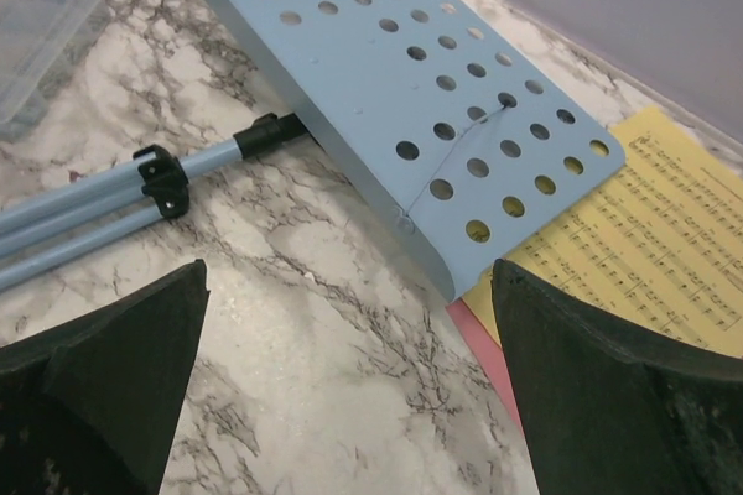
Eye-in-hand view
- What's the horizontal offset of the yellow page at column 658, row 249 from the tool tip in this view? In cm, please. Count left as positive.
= -25
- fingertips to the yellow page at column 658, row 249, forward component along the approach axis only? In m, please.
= 0.15
